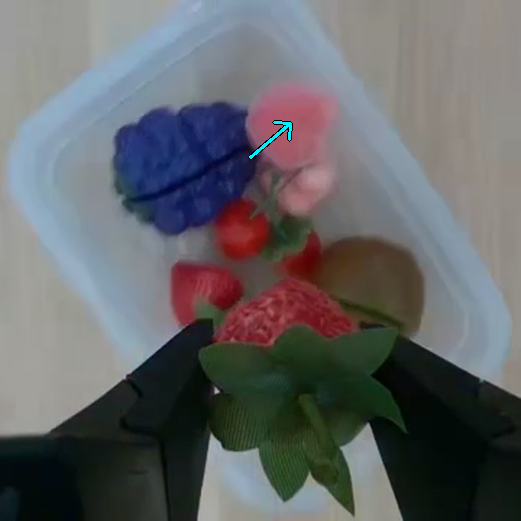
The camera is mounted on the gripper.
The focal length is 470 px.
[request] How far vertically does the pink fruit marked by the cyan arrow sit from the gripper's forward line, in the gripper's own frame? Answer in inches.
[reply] From the hand camera's perspective, the pink fruit marked by the cyan arrow is offset from the gripper centerline by 1.8 inches up.
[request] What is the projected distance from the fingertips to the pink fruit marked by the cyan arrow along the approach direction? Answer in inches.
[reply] Ignoring sideways offset, the pink fruit marked by the cyan arrow is ahead of the fingertips along the gripper's pointing direction by 3.1 inches.
